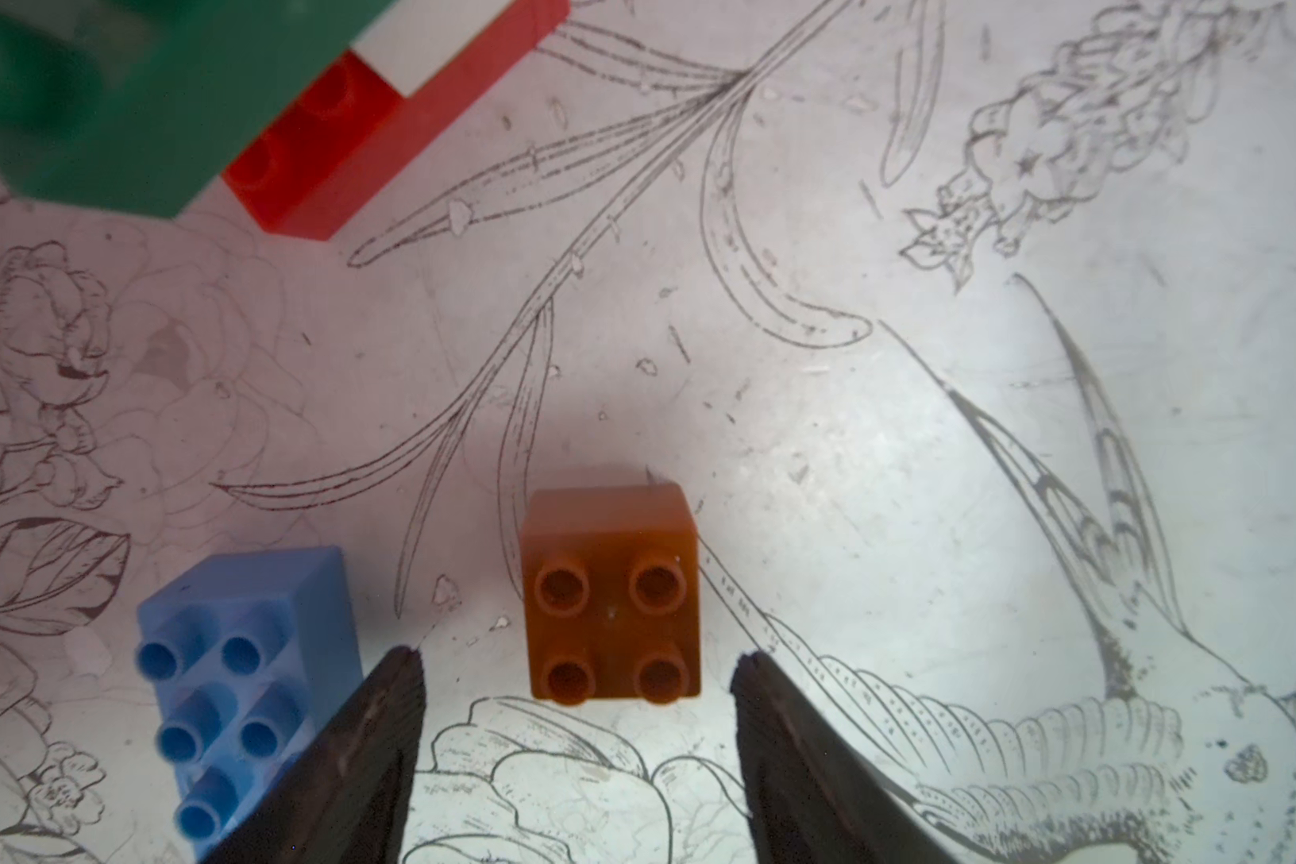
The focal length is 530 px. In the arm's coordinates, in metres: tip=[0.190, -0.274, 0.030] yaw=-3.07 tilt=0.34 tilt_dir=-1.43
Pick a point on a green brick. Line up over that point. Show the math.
Green brick: at (112, 41)
Going straight down, the gripper lands at: (583, 681)
Gap right in the image ~ -0.040 m
Gap up in the image ~ 0.084 m
Image right, in the arm's axes = (cos(yaw), sin(yaw)) = (cos(-3.07), sin(-3.07)) = (-0.997, -0.072)
Image up, in the arm's axes = (-sin(yaw), cos(yaw)) = (0.072, -0.997)
Move = gap right * image right + gap up * image up = -0.040 * (-0.997, -0.072) + 0.084 * (0.072, -0.997) = (0.046, -0.081) m
Target = tip + move = (0.190, -0.274) + (0.046, -0.081) = (0.236, -0.355) m
Length of the move = sqrt(0.046**2 + (-0.081)**2) = 0.093 m
Lined up before moving (within 0.02 m)? 0.093 >= 0.02, so no
